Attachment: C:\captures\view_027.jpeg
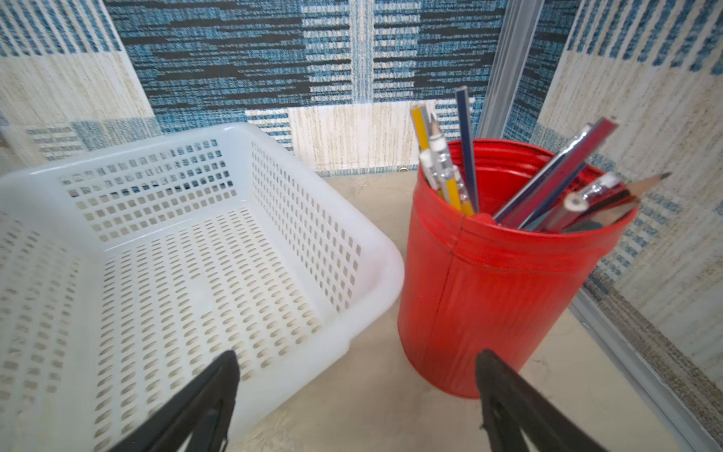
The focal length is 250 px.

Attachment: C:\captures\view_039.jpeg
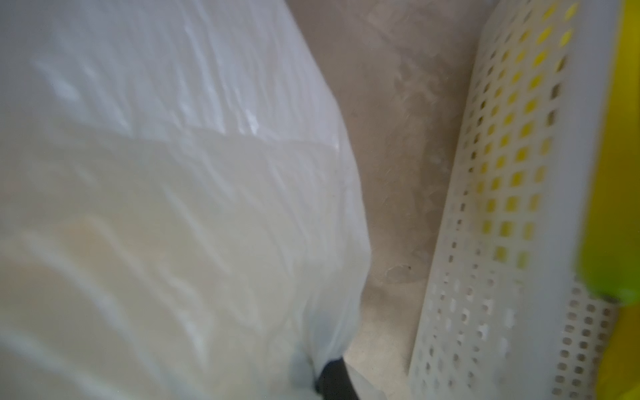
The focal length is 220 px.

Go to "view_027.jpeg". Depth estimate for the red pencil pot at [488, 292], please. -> 13.5cm
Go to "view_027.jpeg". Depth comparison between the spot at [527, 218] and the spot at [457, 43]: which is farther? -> the spot at [457, 43]
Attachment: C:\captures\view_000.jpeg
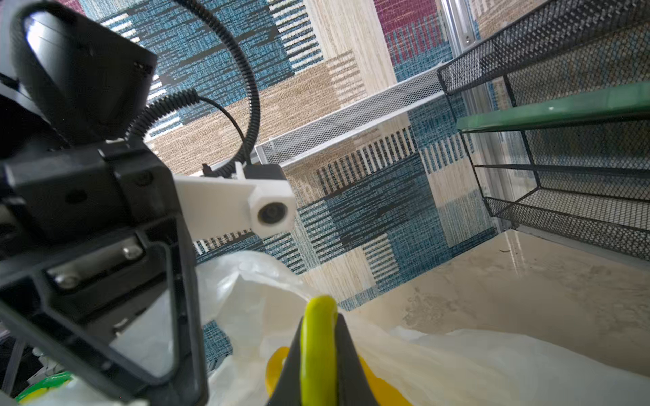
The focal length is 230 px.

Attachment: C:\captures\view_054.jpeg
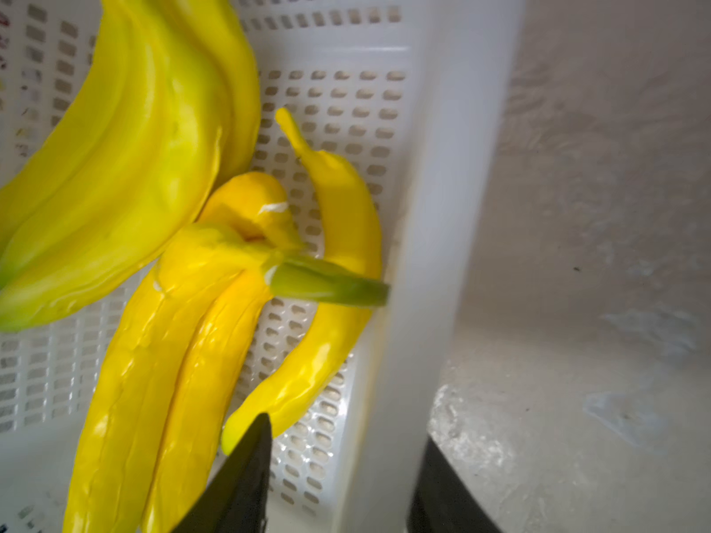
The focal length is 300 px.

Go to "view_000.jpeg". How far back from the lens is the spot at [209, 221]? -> 15.2cm
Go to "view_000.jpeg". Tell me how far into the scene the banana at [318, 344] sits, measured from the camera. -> 6.9cm
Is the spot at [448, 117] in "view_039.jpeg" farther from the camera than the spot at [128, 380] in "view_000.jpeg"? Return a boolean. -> true
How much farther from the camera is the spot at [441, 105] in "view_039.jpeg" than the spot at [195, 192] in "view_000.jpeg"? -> 4.5cm
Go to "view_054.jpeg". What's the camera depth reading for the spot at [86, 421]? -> 13.4cm
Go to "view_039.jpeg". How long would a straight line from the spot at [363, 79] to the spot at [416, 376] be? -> 21.1cm
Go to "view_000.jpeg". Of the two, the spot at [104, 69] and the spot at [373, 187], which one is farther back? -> the spot at [373, 187]
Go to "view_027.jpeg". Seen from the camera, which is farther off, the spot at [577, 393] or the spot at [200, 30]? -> the spot at [200, 30]
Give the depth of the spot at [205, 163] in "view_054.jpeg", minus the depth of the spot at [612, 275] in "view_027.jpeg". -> -15.8cm
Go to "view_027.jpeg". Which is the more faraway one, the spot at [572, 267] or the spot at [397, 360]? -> the spot at [397, 360]
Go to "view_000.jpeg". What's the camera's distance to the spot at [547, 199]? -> 45.3cm
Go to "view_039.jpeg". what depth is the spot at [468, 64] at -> 18.9cm
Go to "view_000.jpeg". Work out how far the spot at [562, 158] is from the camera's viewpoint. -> 41.5cm
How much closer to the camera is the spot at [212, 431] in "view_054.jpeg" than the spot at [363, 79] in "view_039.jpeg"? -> 2.7cm
